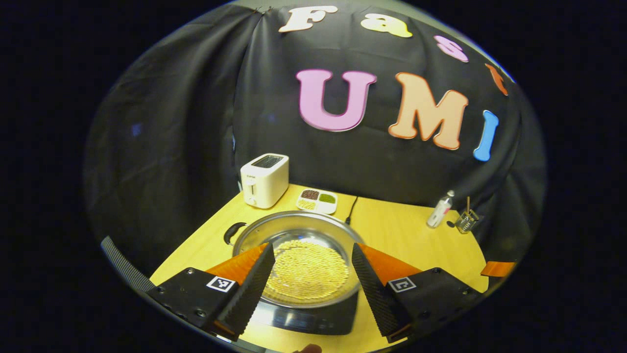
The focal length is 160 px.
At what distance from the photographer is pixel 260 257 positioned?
0.109 m

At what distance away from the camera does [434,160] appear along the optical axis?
505 millimetres

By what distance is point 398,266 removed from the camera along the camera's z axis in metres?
0.083

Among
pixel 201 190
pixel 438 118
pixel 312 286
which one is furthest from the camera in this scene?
pixel 201 190

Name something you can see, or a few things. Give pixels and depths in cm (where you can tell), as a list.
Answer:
- round steel pot [301, 255]
- flat black induction cooktop [313, 315]
- black handle [233, 231]: 40.7 cm

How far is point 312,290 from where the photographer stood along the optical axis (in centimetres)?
24.1

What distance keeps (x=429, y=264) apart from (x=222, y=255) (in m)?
0.616

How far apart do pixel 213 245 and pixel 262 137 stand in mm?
543

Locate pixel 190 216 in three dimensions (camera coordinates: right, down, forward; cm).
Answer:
(-59.7, 20.2, 56.5)

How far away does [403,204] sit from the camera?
2.151 feet

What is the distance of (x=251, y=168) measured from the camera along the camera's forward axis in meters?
0.515

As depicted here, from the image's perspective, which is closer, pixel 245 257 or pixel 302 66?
pixel 245 257

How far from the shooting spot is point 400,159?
55.5cm

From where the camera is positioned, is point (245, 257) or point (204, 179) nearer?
point (245, 257)

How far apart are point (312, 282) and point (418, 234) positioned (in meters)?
0.450

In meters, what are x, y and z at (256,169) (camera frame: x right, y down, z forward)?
(-0.196, -0.038, 0.511)

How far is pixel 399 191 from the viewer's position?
0.628 m

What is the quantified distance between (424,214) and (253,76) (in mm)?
1077
